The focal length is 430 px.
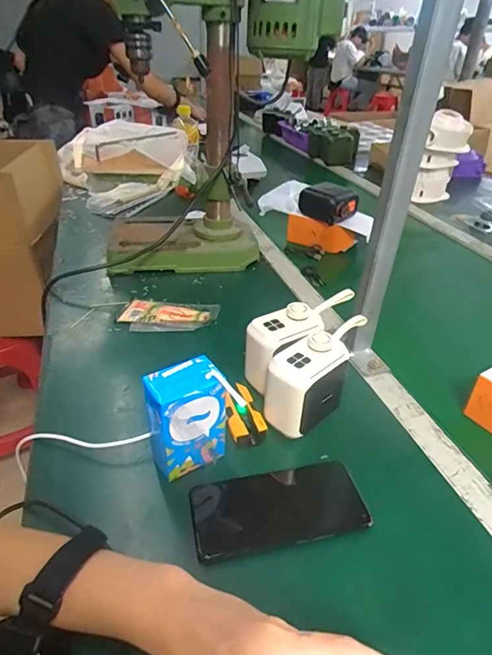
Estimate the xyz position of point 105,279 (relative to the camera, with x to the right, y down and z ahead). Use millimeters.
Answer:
(-250, -85, 770)

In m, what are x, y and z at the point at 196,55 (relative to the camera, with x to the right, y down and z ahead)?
(-0.068, -0.379, 0.600)

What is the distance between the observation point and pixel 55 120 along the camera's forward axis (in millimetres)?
1751

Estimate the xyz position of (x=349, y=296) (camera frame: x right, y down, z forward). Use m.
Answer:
(0.130, -0.038, 0.539)

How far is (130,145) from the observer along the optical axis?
72.0cm

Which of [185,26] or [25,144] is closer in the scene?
[185,26]

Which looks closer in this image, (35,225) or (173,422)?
(173,422)

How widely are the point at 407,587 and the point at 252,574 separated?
4.92 inches

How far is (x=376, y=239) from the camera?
0.504m

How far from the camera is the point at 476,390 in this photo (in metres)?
0.497

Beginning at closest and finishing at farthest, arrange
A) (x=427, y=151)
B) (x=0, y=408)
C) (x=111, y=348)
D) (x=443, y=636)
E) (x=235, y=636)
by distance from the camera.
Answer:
1. (x=235, y=636)
2. (x=443, y=636)
3. (x=111, y=348)
4. (x=427, y=151)
5. (x=0, y=408)

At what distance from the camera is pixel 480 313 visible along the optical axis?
1042 mm

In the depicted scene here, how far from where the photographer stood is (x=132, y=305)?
692 millimetres

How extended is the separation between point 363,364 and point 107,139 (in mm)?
546

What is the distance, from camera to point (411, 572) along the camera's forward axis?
0.359 meters

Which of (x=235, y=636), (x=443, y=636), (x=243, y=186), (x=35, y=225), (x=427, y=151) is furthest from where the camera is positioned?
(x=35, y=225)

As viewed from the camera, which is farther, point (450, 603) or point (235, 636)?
point (450, 603)

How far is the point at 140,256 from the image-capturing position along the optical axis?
782 millimetres

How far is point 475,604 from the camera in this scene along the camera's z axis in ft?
1.117

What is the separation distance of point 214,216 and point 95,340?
35.5 centimetres

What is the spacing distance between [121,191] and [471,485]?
0.989 m

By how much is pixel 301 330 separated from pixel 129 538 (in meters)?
0.272

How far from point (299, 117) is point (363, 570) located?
5.935 ft
